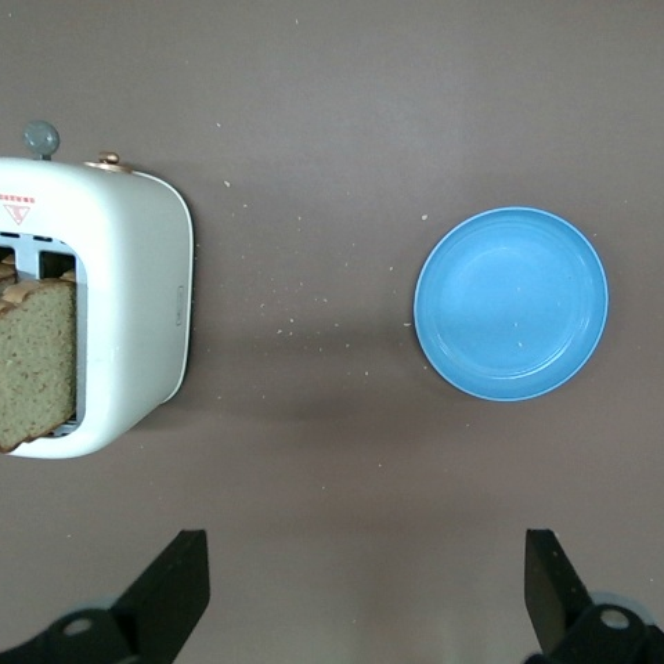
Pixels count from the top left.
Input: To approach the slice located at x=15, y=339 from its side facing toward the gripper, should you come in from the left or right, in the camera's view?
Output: right
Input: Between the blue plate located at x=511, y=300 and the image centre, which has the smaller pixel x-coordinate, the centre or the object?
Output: the centre
